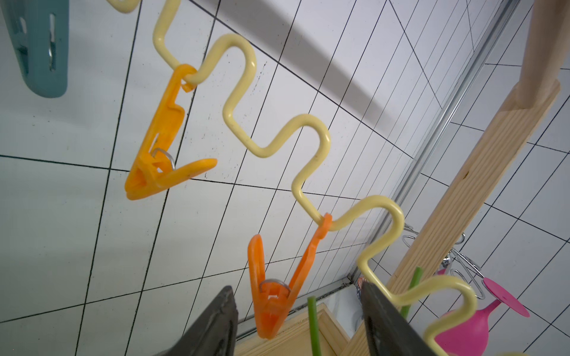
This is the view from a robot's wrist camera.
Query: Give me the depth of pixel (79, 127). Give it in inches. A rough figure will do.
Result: That's 7 in.
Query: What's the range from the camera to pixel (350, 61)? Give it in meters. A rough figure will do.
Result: Around 0.31 m.
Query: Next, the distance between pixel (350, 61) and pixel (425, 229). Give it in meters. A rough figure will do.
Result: It comes to 0.28 m.
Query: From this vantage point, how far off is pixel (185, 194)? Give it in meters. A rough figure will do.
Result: It's roughly 0.25 m from the lens.
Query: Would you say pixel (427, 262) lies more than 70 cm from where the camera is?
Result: No.
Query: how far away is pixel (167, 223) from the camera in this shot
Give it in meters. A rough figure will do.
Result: Estimated at 0.25 m.
